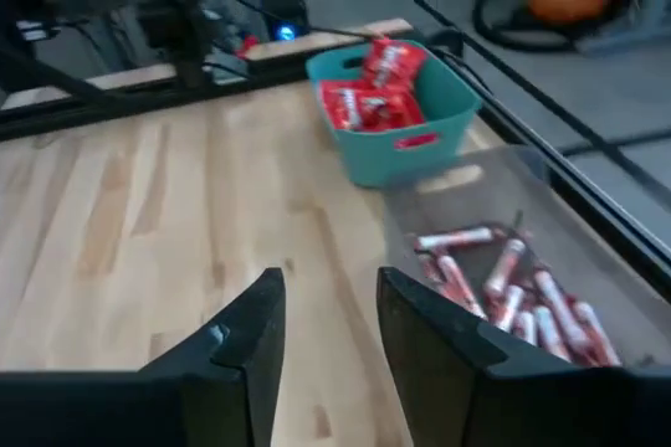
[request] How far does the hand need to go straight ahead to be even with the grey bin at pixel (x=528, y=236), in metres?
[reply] 0.233 m
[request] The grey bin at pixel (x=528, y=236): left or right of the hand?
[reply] right
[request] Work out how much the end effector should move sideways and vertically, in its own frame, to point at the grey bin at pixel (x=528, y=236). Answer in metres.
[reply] right by 0.190 m and down by 0.081 m
